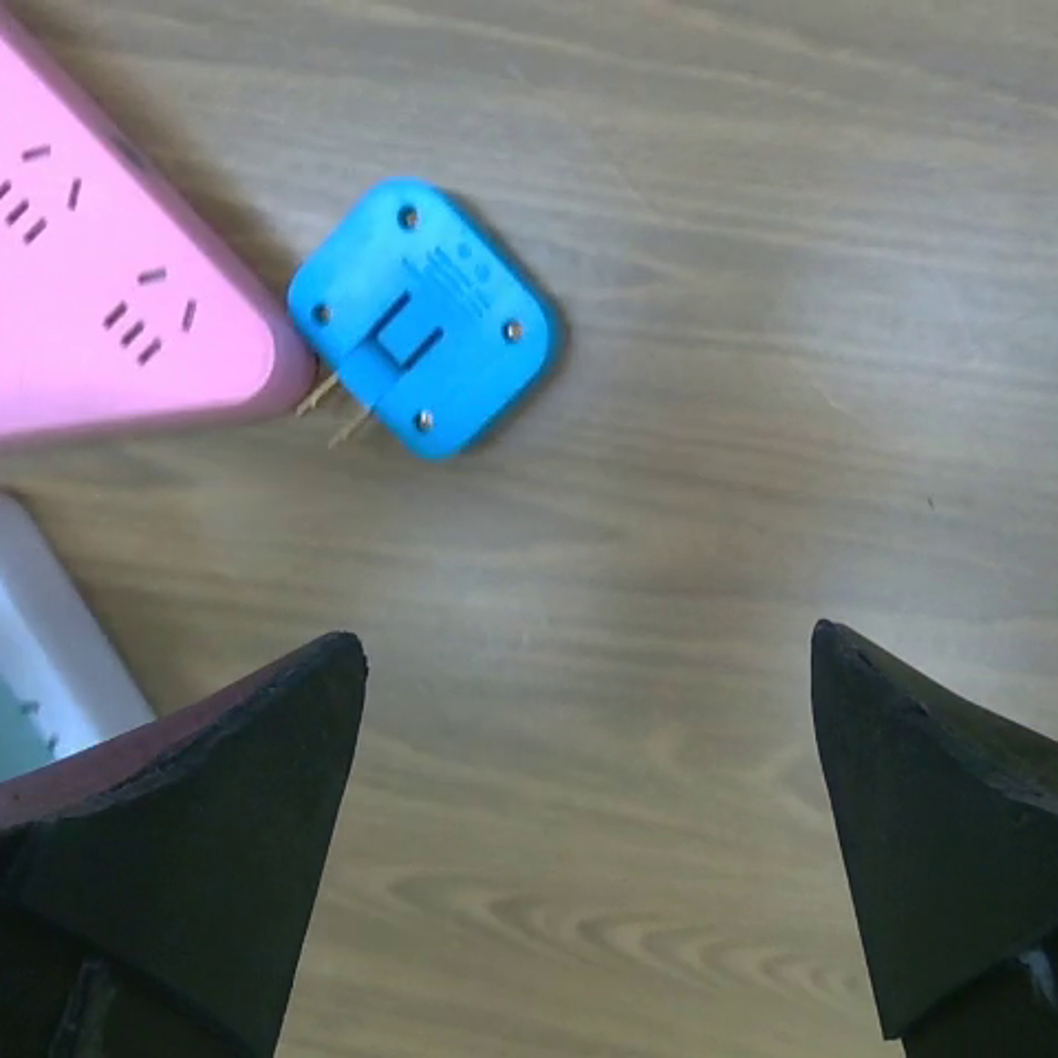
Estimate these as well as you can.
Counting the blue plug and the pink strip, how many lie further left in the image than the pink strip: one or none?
none
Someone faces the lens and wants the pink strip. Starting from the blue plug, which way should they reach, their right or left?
right
